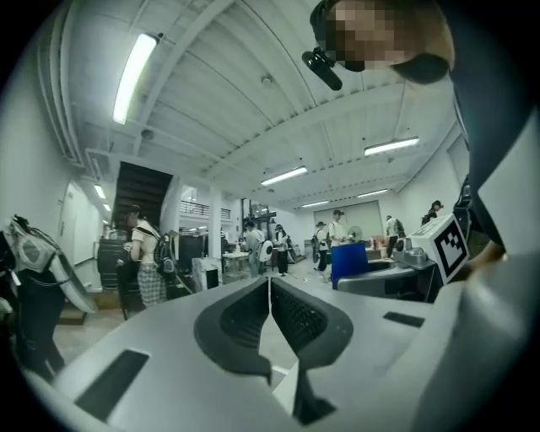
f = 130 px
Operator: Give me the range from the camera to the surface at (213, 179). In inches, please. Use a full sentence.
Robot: The depth of the surface at (213, 179) is 128.6 inches.
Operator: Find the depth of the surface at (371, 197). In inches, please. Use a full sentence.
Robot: In camera coordinates, the surface at (371, 197) has a depth of 174.3 inches.
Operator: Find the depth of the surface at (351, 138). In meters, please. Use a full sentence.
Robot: Along the camera's viewing axis, the surface at (351, 138) is 2.141 meters out.
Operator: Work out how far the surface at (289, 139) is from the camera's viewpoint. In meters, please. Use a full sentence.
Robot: The surface at (289, 139) lies at roughly 2.253 meters from the camera.
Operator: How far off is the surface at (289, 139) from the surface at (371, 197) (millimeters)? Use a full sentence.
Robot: The surface at (289, 139) lies at a distance from the surface at (371, 197) of about 4445 millimeters.
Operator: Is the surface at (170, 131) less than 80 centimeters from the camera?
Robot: No.
